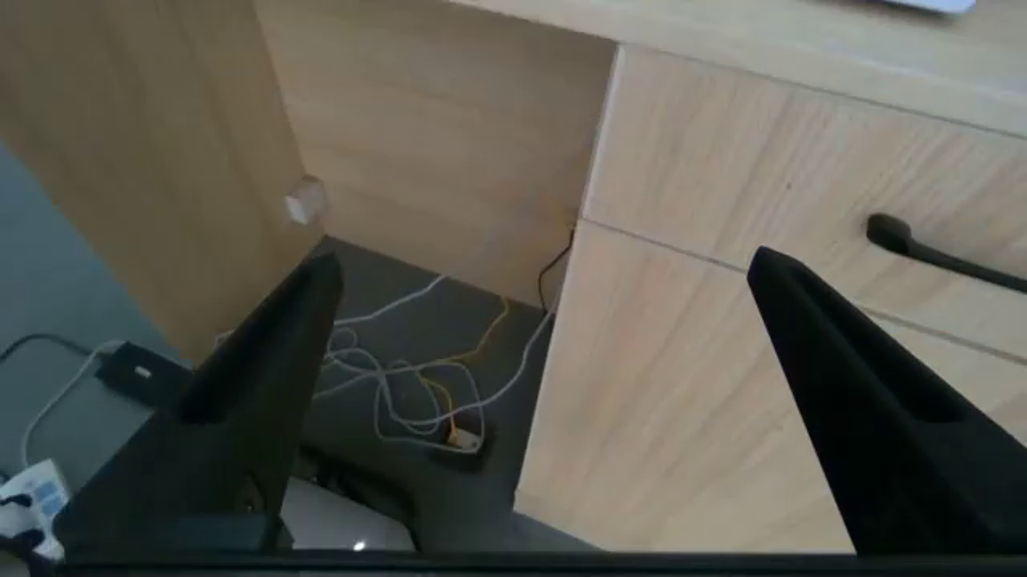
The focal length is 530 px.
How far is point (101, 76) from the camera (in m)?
0.775
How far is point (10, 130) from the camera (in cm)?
69.4
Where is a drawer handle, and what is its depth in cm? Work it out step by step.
Pixel: (889, 233)
Endpoints: (867, 221), (995, 284)
Size in the image = sqrt((995 - 867)^2 + (284 - 221)^2) = 143 px
True size ≈ 7.6 cm
Depth = focal length * true size / size in the image = 530 * 7.6 / 143 = 28.2 cm
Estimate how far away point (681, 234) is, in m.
0.353
